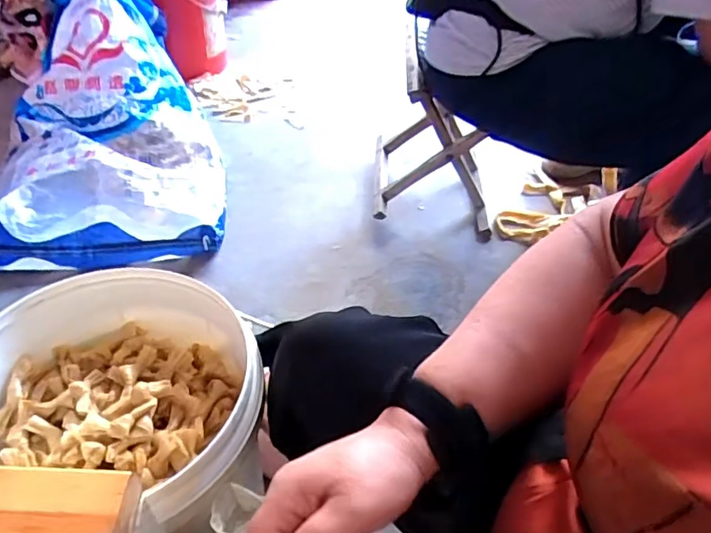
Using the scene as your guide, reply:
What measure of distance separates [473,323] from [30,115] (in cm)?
133.9

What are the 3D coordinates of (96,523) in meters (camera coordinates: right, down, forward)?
(-0.147, 0.146, 0.307)

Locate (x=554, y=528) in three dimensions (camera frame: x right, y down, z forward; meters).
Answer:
(0.098, 0.130, 0.268)

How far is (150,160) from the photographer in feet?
4.383

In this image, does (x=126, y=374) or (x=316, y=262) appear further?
(x=316, y=262)

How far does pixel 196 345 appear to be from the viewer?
2.259ft

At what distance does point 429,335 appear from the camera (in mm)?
462

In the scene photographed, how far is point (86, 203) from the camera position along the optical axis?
1.122 metres

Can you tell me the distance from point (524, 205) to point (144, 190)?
0.890 metres

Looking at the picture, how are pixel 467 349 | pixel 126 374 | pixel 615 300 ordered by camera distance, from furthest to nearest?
pixel 126 374, pixel 467 349, pixel 615 300

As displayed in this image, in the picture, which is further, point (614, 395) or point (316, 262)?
point (316, 262)

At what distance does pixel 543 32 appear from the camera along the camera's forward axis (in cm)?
85.7

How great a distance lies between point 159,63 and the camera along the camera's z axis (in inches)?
55.10

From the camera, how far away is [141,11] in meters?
1.448

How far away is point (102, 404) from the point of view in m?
0.584

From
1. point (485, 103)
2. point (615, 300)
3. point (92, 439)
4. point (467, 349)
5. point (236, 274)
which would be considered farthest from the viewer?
point (236, 274)

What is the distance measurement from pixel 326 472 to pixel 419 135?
3.827ft

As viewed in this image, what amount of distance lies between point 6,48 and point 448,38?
4.480ft

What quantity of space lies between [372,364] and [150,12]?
4.501 feet

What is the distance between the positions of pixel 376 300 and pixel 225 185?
47.4 cm

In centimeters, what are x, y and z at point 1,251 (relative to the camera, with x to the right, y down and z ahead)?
(-68.0, -2.7, 106.5)

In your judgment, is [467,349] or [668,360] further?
[467,349]

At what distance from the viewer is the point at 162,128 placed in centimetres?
134.9
